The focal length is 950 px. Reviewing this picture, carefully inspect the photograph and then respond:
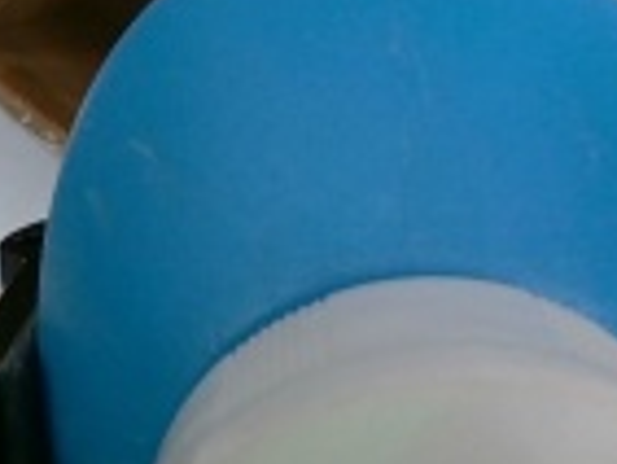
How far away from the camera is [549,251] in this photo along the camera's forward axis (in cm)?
7.7

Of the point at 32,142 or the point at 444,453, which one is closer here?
the point at 444,453

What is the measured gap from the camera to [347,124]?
0.260ft

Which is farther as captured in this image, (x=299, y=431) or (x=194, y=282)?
(x=194, y=282)

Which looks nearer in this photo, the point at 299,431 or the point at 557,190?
the point at 299,431

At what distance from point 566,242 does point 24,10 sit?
0.242 meters

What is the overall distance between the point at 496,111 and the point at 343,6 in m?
0.017

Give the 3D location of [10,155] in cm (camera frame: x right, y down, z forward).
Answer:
(-13.3, -3.4, 41.9)

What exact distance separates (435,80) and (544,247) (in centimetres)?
1.7

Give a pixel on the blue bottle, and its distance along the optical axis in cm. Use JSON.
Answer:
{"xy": [382, 155], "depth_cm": 7.8}

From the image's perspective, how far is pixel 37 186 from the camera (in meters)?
0.423

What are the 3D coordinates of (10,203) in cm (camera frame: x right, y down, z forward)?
(-13.5, -1.3, 42.5)

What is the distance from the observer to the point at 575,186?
79 millimetres

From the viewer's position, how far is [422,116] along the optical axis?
0.079m

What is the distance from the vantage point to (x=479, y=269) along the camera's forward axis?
75 mm

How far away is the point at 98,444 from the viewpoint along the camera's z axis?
0.268 ft

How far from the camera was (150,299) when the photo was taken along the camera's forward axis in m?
0.079
